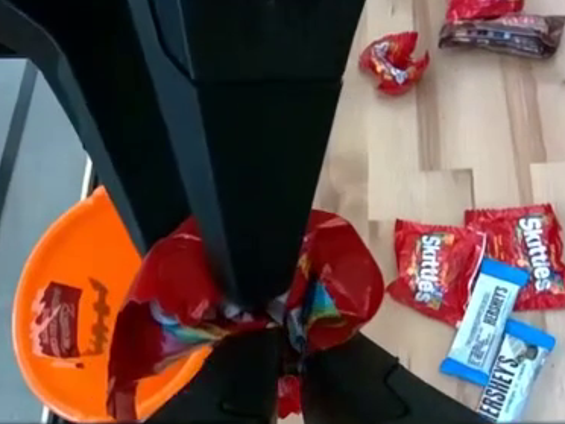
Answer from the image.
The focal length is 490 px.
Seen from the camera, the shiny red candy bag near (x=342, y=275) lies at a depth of 0.093 m.
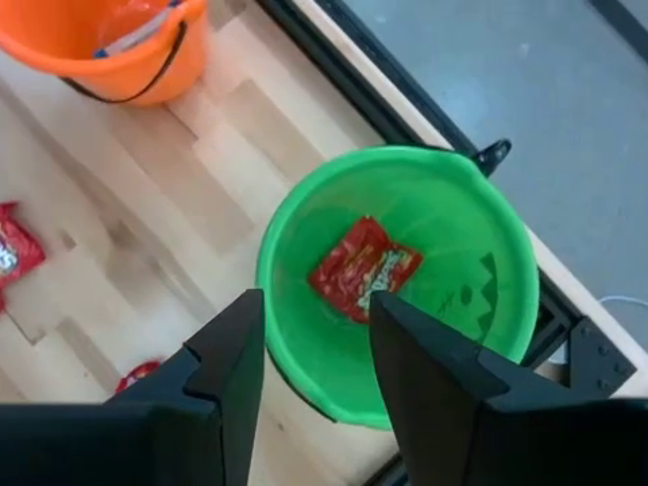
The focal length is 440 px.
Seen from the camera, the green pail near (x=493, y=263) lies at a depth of 0.298 m.
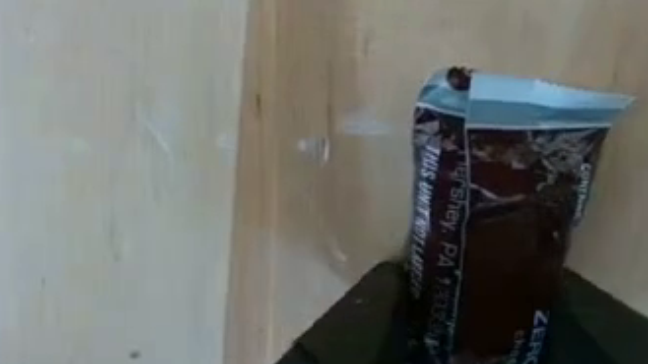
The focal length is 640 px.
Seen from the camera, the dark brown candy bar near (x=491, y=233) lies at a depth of 0.083 m.
